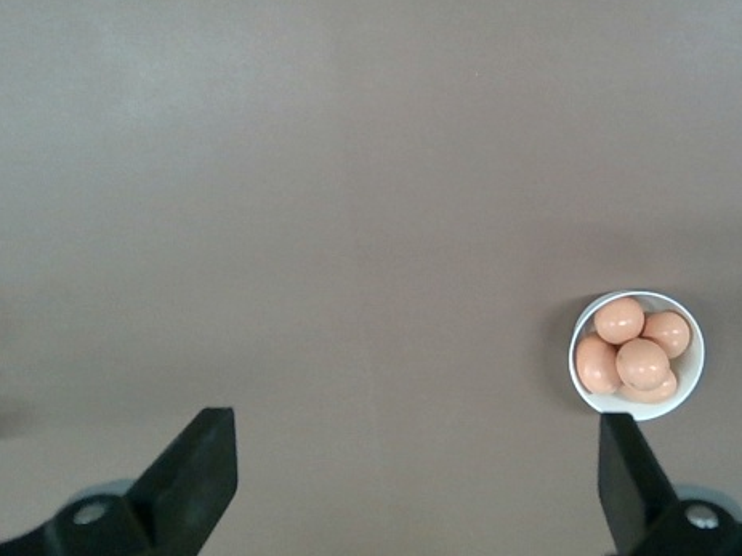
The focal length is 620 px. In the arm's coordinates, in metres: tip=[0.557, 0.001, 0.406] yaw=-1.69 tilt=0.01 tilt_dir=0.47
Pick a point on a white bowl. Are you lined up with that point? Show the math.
White bowl: at (686, 366)
Going straight down, the gripper lands at: (450, 218)
Error right in the image ≈ 0.208 m
Error up in the image ≈ -0.130 m
Image right, in the arm's axes = (cos(yaw), sin(yaw)) = (cos(-1.69), sin(-1.69)) = (-0.119, -0.993)
Image up, in the arm's axes = (-sin(yaw), cos(yaw)) = (0.993, -0.119)
Move = error right × image right + error up × image up = 0.208 × (-0.119, -0.993) + (-0.130) × (0.993, -0.119) = (-0.154, -0.191) m
Goal = tip + move = (0.557, 0.001) + (-0.154, -0.191) = (0.403, -0.190) m
Distance to move = √((-0.154)² + (-0.191)²) = 0.245 m
Lined up (within 0.02 m)? 0.245 ≥ 0.02, so no
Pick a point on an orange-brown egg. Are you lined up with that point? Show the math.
Orange-brown egg: at (643, 364)
Going straight down, the gripper lands at: (450, 218)
Error right in the image ≈ 0.160 m
Error up in the image ≈ -0.116 m
Image right, in the arm's axes = (cos(yaw), sin(yaw)) = (cos(-1.69), sin(-1.69)) = (-0.119, -0.993)
Image up, in the arm's axes = (-sin(yaw), cos(yaw)) = (0.993, -0.119)
Move = error right × image right + error up × image up = 0.160 × (-0.119, -0.993) + (-0.116) × (0.993, -0.119) = (-0.134, -0.145) m
Goal = tip + move = (0.557, 0.001) + (-0.134, -0.145) = (0.423, -0.144) m
Distance to move = √((-0.134)² + (-0.145)²) = 0.197 m
Lined up (within 0.02 m)? 0.197 ≥ 0.02, so no
